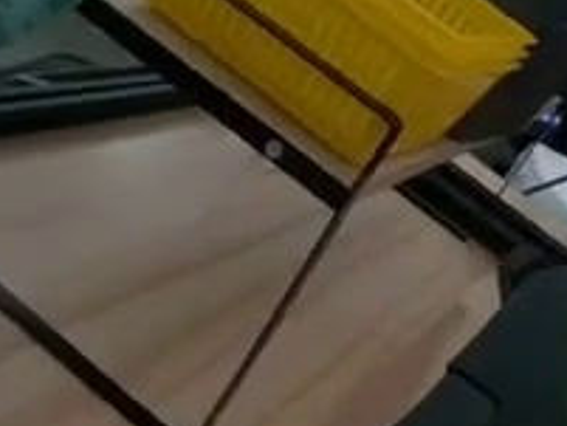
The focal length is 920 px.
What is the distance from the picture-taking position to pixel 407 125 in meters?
0.361

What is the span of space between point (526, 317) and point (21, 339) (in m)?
0.387

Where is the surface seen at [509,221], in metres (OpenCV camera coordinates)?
(0.206, 0.009, 0.823)

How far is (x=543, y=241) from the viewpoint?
82.1 cm

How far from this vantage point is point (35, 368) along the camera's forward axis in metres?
0.437

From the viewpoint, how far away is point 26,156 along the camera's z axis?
0.572m

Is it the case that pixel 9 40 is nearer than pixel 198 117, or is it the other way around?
pixel 9 40

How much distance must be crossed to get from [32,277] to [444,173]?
454mm

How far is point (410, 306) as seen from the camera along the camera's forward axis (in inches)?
25.03

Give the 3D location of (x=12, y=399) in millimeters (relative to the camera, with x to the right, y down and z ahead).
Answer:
(-106, 75, 417)

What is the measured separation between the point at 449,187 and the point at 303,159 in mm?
471

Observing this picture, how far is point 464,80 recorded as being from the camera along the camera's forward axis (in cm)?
36.7

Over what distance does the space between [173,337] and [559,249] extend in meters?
0.446

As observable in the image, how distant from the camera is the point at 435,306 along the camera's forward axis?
2.144ft

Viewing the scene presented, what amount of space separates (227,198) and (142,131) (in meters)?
0.078

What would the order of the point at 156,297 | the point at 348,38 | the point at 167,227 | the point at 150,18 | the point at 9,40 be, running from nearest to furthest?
the point at 9,40, the point at 348,38, the point at 150,18, the point at 156,297, the point at 167,227

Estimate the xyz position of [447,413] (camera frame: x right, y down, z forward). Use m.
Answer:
(0.012, 0.015, 0.068)

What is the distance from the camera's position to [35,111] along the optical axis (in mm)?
589

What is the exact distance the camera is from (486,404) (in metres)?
0.068

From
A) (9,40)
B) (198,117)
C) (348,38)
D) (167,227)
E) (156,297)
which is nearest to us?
(9,40)

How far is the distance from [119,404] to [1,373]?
50 millimetres

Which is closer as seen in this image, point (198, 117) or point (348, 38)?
point (348, 38)
